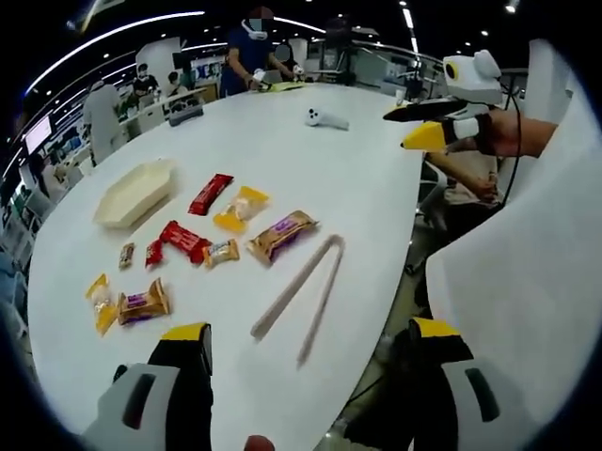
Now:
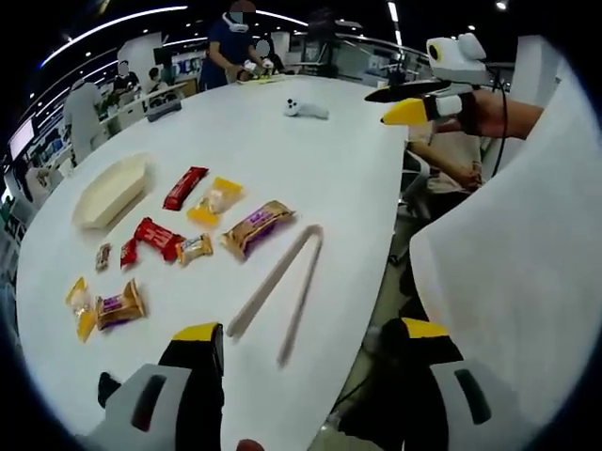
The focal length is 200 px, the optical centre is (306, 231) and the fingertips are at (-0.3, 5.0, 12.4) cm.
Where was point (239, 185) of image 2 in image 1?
[265, 194]
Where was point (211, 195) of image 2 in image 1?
[237, 203]
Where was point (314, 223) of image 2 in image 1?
[335, 233]
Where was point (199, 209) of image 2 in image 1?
[226, 215]
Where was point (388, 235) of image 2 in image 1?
[404, 245]
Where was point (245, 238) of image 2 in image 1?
[271, 245]
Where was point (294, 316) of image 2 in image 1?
[315, 319]
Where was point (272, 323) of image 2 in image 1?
[293, 326]
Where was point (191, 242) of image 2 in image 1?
[218, 247]
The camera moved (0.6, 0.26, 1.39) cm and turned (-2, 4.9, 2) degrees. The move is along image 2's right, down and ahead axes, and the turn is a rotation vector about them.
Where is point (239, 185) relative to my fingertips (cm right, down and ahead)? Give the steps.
Match in image 1: (265, 194)
Lens distortion: small
Corrected for the turn = (265, 194) rotated by (2, -4.9, -2) degrees = (245, 188)
Shift in x = 245 - 239 = 6 px, too small to triangulate
Depth ~ 25.1 cm
Right of the camera ~ -8.9 cm
Down from the camera ~ -6.1 cm
From the fingertips = (right, down, depth) - fingertips = (-8.9, -6.1, 25.1) - (-0.3, 5.0, 12.4) = (-8.6, -11.1, 12.7) cm
If I closed now, would that point be between the fingertips? no
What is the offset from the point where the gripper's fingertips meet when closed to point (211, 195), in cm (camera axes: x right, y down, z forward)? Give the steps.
Match in image 1: (237, 203)
Lens distortion: small
Corrected for the turn = (237, 203) rotated by (2, -4.9, -2) degrees = (216, 198)
Shift in x = 216 - 211 = 5 px, too small to triangulate
Depth ~ 22.7 cm
Right of the camera ~ -11.9 cm
Down from the camera ~ -4.4 cm
From the fingertips = (right, down, depth) - fingertips = (-11.9, -4.4, 22.7) - (-0.3, 5.0, 12.4) = (-11.6, -9.4, 10.3) cm
If I closed now, would that point be between the fingertips? no
